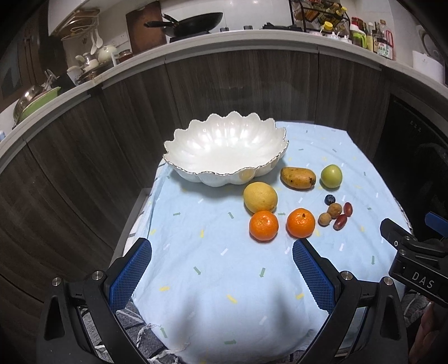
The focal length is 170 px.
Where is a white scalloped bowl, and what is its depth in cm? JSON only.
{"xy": [234, 148], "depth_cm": 44.2}
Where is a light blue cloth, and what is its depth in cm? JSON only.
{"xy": [231, 314], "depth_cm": 18.1}
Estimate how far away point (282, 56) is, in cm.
45.6
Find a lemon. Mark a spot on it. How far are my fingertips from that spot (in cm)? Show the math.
Where the fingertips would meet: at (221, 235), depth ~ 13.1 cm
Lemon: at (259, 195), depth ~ 26.4 cm
Forward = object depth - fingertip depth = 26.4 - 13.1 = 13.3 cm
Right of the fingertips ~ 5.8 cm
Down from the fingertips ~ -2.8 cm
Distance = sqrt(forward**2 + right**2 + down**2) = sqrt(13.3**2 + 5.8**2 + (-2.8)**2) = 14.8 cm
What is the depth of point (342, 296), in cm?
5.0
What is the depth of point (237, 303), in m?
0.19
